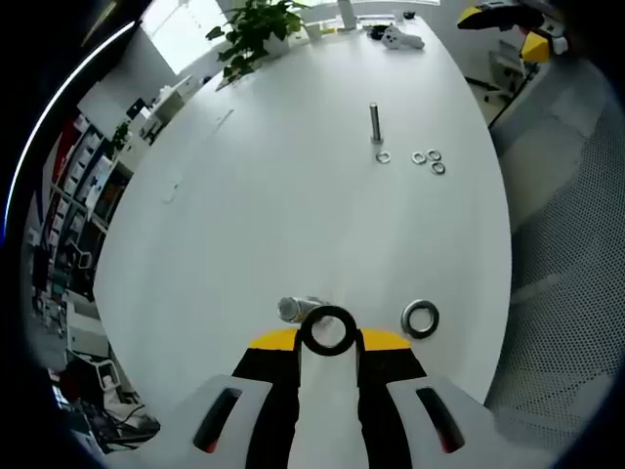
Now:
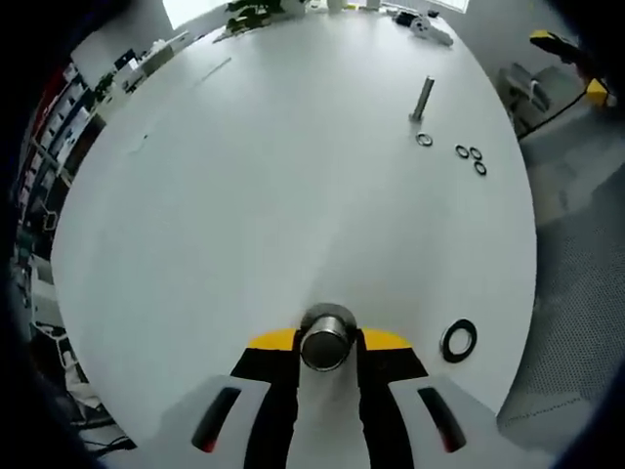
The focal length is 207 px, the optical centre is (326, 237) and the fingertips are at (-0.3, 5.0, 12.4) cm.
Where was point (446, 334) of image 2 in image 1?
[406, 312]
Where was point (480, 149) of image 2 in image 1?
[439, 149]
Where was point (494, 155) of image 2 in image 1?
[456, 150]
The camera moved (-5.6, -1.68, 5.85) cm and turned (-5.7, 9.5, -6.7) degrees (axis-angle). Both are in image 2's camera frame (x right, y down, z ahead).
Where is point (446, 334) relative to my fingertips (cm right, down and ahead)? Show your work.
Same point in image 1: (406, 312)
Lens distortion: too large to triangulate
Depth by eye: about 12.6 cm
Right of the camera: about 9.2 cm
Down from the camera: about 7.4 cm
Offset = (right, down, depth) - fingertips = (9.2, 7.4, 12.6) - (-0.3, 5.0, 12.4) = (9.5, 2.4, 0.2) cm
Would the fingertips close on that exact spot? no
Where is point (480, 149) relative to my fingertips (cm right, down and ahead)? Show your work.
Same point in image 1: (439, 149)
Lens distortion: too large to triangulate
Depth by eye: about 18.0 cm
Right of the camera: about 18.6 cm
Down from the camera: about -10.7 cm
Offset = (right, down, depth) - fingertips = (18.6, -10.7, 18.0) - (-0.3, 5.0, 12.4) = (18.9, -15.7, 5.6) cm
Would the fingertips close on that exact spot? no
